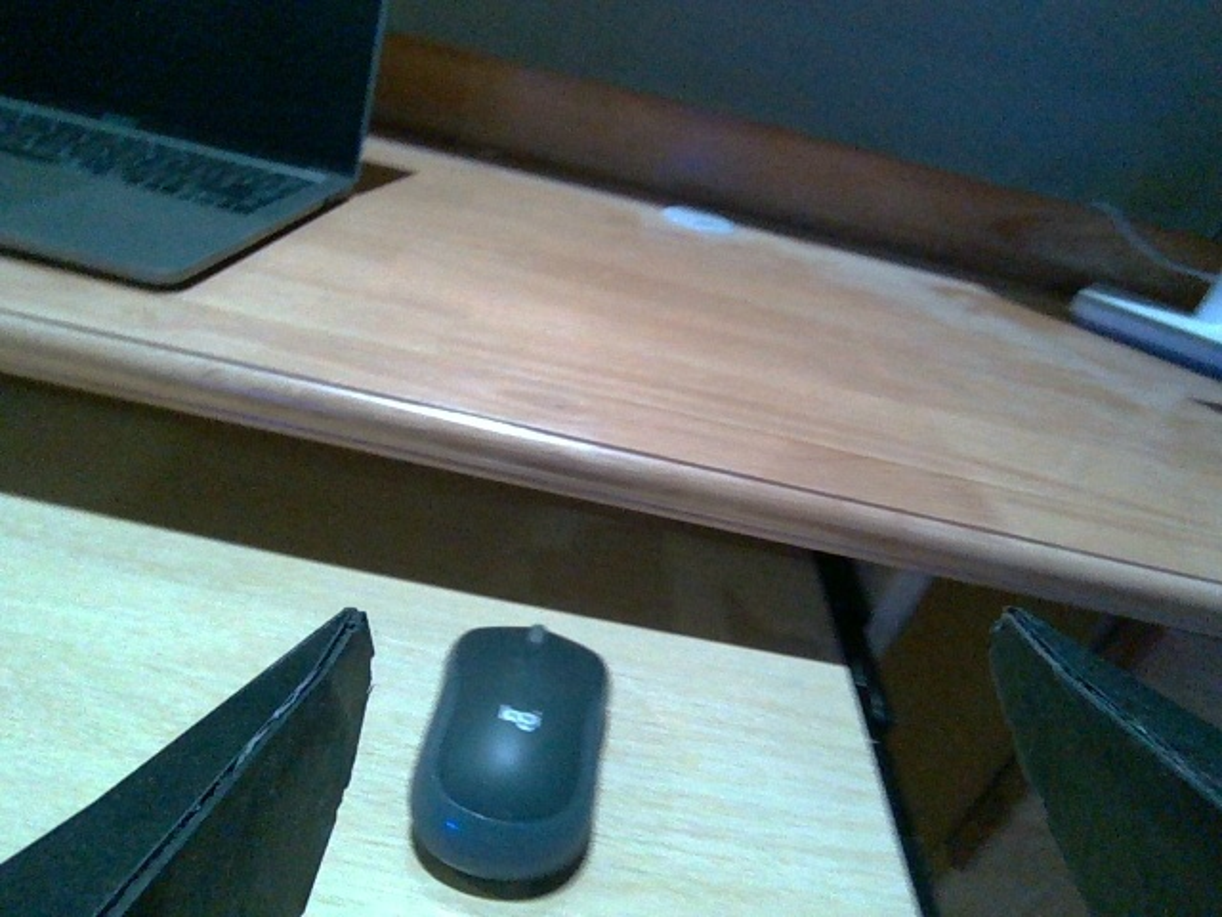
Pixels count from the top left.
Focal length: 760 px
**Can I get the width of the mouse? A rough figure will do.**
roughly 52 millimeters

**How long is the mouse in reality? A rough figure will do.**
roughly 81 millimeters

